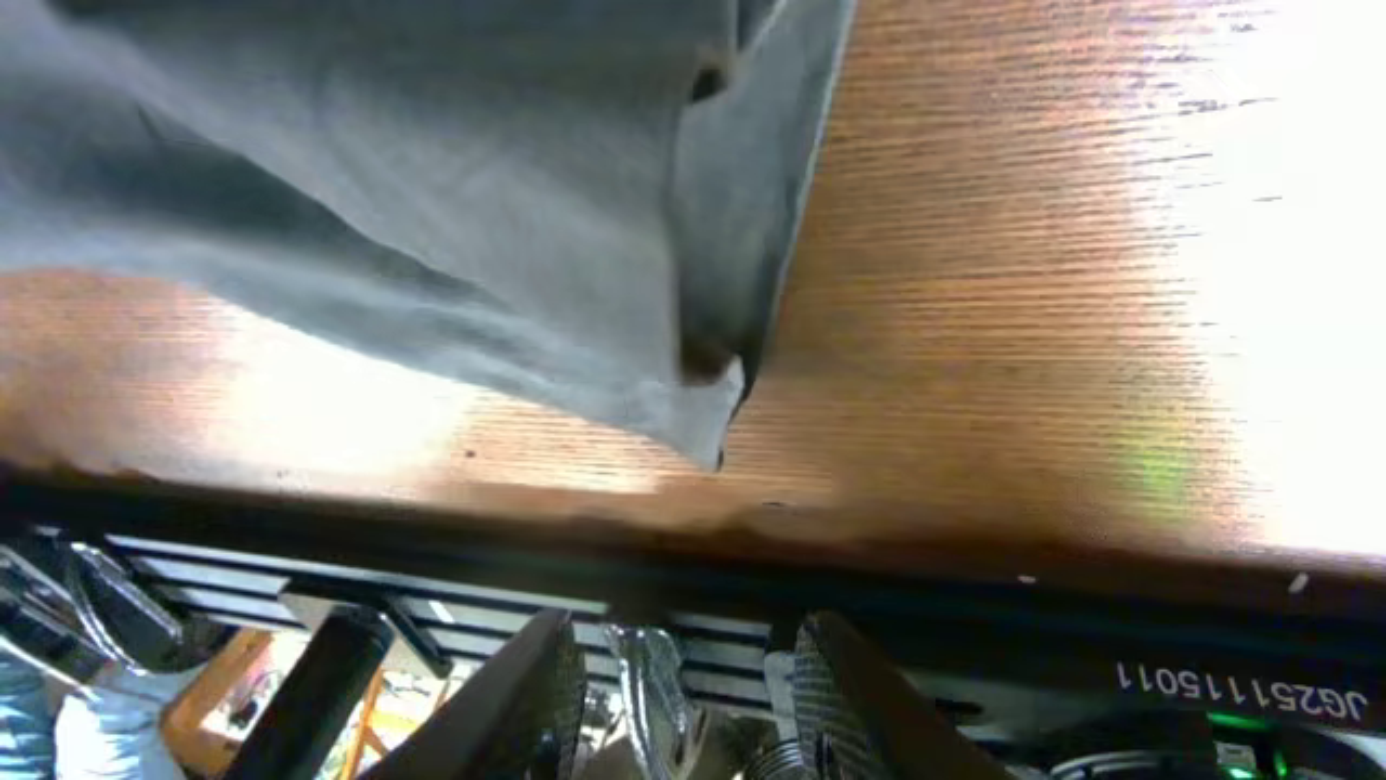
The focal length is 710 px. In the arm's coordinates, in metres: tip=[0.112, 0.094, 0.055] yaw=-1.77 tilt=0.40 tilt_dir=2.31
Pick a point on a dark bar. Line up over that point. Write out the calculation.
Dark bar: pixel (1246, 698)
Where the gripper would land: (769, 342)
Error right in the picture ≈ 0.108 m
Error up in the picture ≈ -0.055 m
Picture right, in the arm's axes = (cos(yaw), sin(yaw)) = (cos(-1.77), sin(-1.77)) = (-0.198, -0.980)
Picture up, in the arm's axes = (-sin(yaw), cos(yaw)) = (0.980, -0.198)
Move = error right * picture right + error up * picture up = 0.108 * (-0.198, -0.980) + (-0.055) * (0.980, -0.198) = (-0.075, -0.095) m
New position = tip + move = (0.112, 0.094) + (-0.075, -0.095) = (0.037, -0.001) m
Length of the move = sqrt((-0.075)^2 + (-0.095)^2) = 0.121 m
Lined up already (within 0.02 m)? 0.121 >= 0.02, so no
